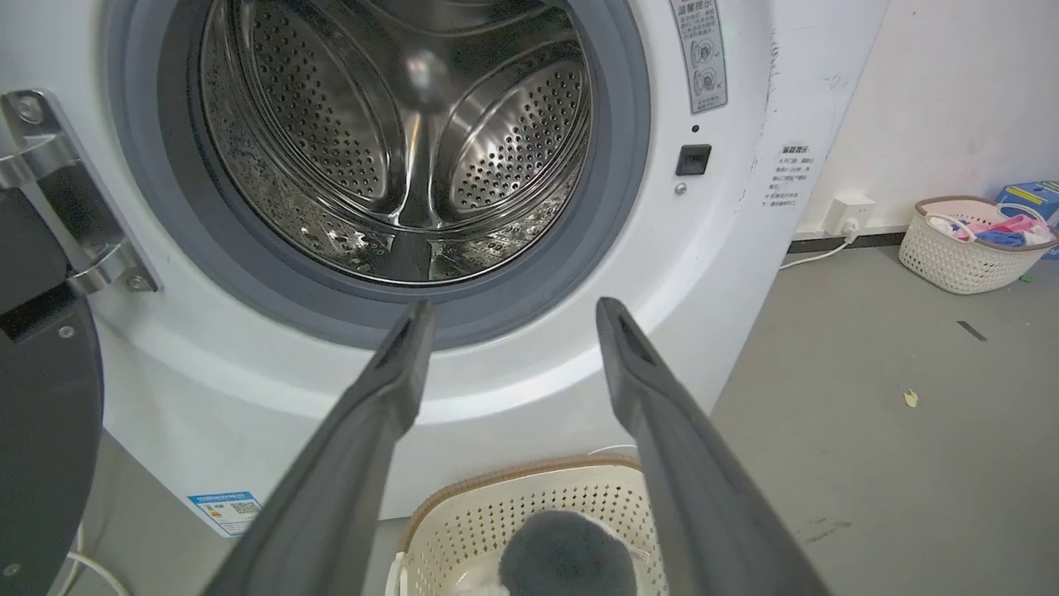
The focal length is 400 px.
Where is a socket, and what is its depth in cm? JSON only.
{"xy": [850, 205], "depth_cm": 94.5}
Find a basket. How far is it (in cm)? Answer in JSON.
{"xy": [957, 271], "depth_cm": 88.7}
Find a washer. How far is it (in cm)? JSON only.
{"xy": [509, 158], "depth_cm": 66.9}
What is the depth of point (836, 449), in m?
0.618
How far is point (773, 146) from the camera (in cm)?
27.0
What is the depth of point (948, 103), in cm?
85.5
